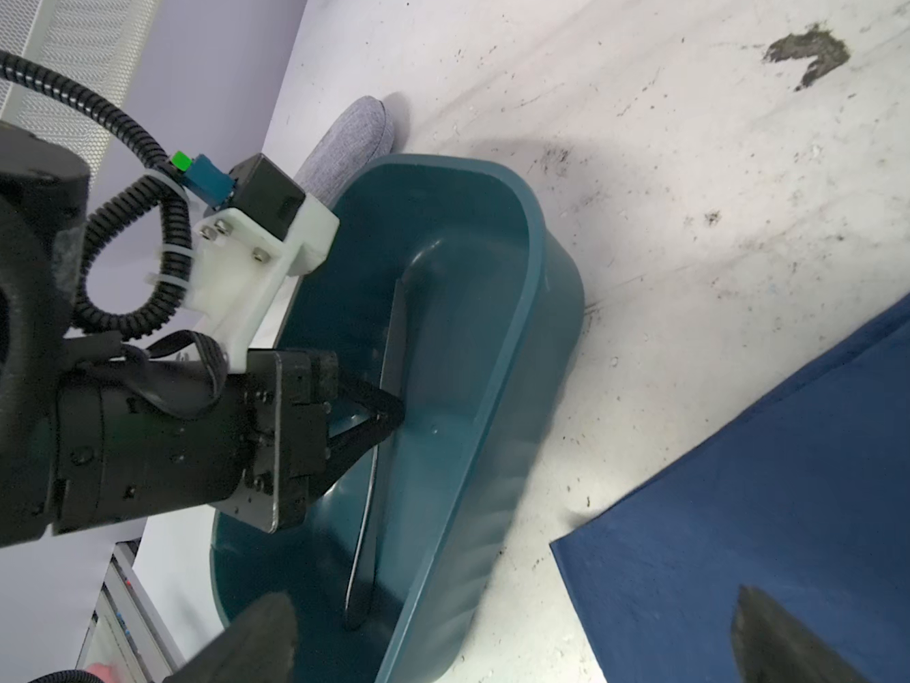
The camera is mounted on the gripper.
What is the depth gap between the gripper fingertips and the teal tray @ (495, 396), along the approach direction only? 7.9 cm
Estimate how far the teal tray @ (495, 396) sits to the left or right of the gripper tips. 0.2 cm left
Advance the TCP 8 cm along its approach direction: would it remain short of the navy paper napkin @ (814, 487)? Nope
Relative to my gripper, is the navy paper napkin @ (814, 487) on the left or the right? Right
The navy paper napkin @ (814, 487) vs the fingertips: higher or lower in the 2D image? Higher
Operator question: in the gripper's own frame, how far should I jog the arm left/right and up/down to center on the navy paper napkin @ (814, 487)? 10.7 cm right / 2.2 cm down
